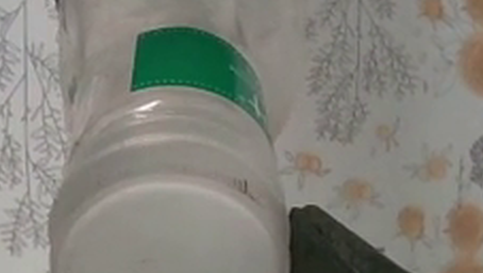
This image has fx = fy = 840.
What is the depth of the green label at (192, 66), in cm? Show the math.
Actual size: about 2.6 cm
Edges: (136, 51), (257, 85)
Size in pixels = sqrt((257 - 136)^2 + (85 - 51)^2) = 126 px
Depth = focal length * actual size / size in pixels = 840 * 2.6 / 126 = 17.3 cm
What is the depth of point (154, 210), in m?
0.13
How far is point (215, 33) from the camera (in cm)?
17.8
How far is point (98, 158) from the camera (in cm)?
13.8
